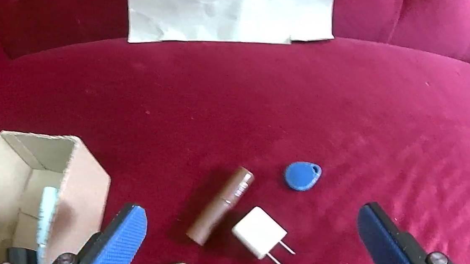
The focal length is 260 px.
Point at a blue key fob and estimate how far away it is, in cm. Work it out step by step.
Position in the image: (302, 174)
Edge pixels: (283, 176), (320, 176)
Size in the image = 320 - 283 = 37 px
Actual size ≈ 3.3 cm
Depth = focal length · actual size / size in the image = 260 · 3.3 / 37 = 23.2 cm
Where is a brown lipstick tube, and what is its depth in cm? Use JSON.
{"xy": [222, 206], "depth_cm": 19.7}
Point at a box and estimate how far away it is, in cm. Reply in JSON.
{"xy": [82, 187], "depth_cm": 16.2}
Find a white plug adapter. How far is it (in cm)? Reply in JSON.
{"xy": [260, 233], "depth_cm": 17.6}
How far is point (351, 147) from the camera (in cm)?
24.6
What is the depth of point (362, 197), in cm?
21.6
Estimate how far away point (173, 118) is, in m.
0.26
